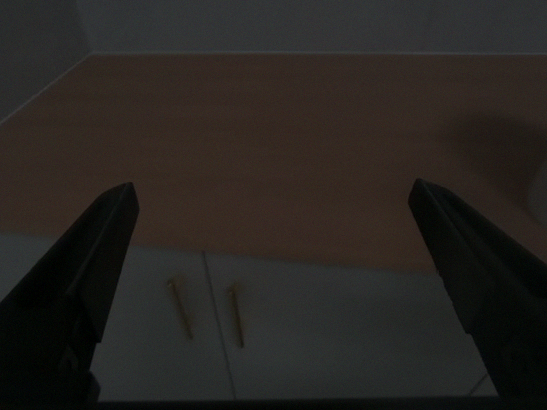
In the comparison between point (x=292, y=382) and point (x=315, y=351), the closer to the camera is point (x=315, y=351).
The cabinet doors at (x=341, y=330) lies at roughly 54.9 centimeters from the camera.
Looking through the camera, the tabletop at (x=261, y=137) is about 60.7 centimeters away.
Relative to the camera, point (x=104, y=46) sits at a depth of 92.1 centimeters.
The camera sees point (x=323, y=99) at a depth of 70.9 centimeters.
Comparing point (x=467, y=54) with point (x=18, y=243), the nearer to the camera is point (x=18, y=243).
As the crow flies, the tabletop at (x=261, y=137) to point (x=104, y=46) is 59.7 centimeters.
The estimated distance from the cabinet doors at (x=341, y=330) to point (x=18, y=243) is 47.0 centimeters.
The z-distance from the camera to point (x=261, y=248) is 42.5 centimeters.
